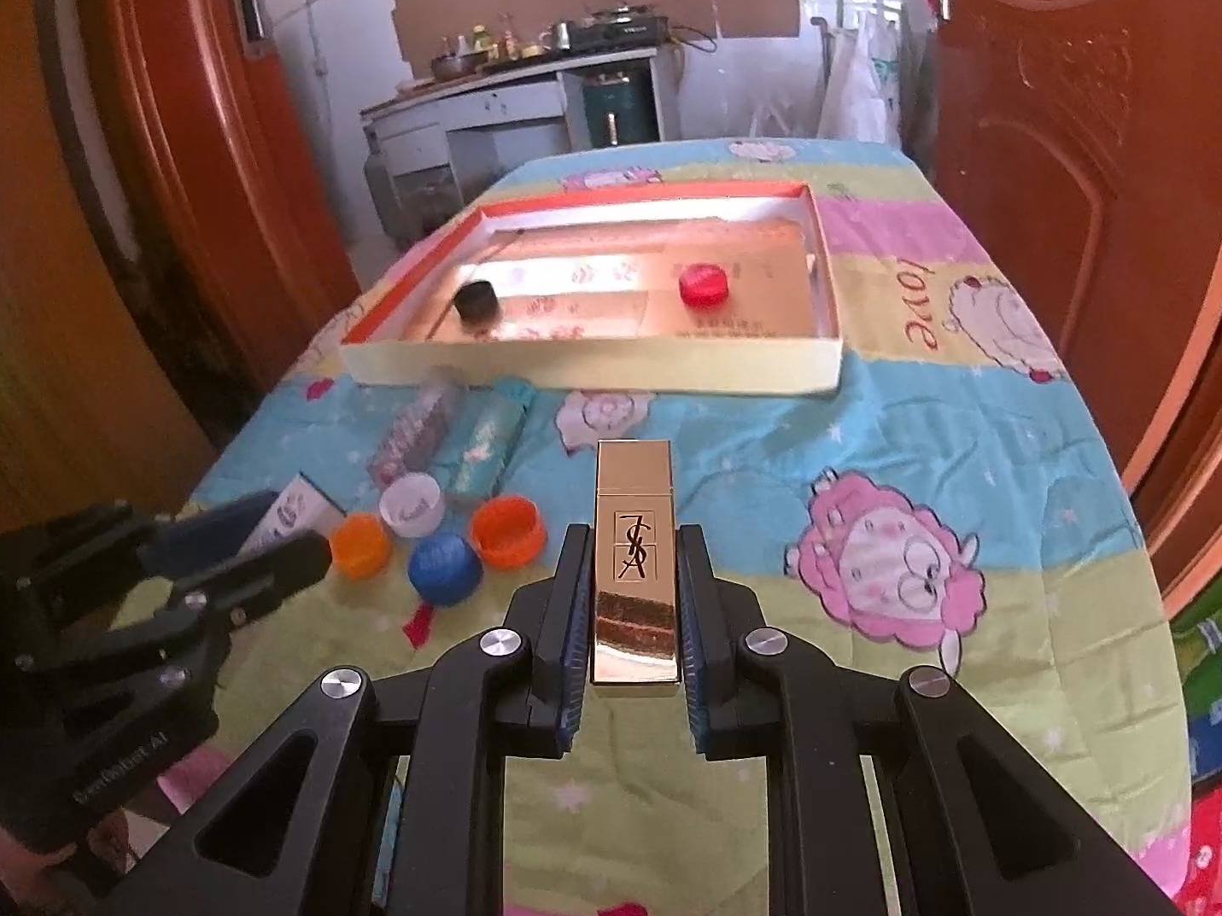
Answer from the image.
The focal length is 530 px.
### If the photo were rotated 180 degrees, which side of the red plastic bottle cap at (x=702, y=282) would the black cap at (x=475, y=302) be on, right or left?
Right

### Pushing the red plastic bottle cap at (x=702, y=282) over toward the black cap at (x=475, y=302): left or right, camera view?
Left

